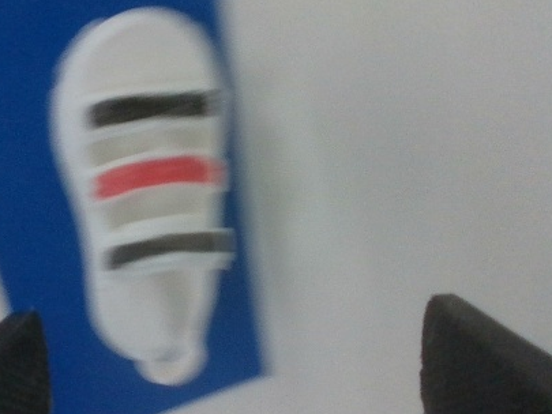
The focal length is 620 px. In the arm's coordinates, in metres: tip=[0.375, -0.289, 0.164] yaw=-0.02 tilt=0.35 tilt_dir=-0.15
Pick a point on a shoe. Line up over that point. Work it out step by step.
Shoe: at (147, 181)
Spot straight below the gripper: (137, 189)
Offset right in the picture ≈ 0.004 m
Offset up in the picture ≈ 0.002 m
Picture right, in the arm's axes = (cos(yaw), sin(yaw)) = (cos(-0.02), sin(-0.02)) = (1.000, -0.020)
Picture up, in the arm's axes = (-sin(yaw), cos(yaw)) = (0.020, 1.000)
Move = offset right · picture right + offset up · picture up = 0.004 · (1.000, -0.020) + 0.002 · (0.020, 1.000) = (0.004, 0.002) m
Target = tip + move = (0.375, -0.289) + (0.004, 0.002) = (0.379, -0.287) m
Distance to move = √(0.004² + 0.002²) = 0.004 m
Lined up before the move (within 0.02 m)? 0.004 < 0.02, so yes
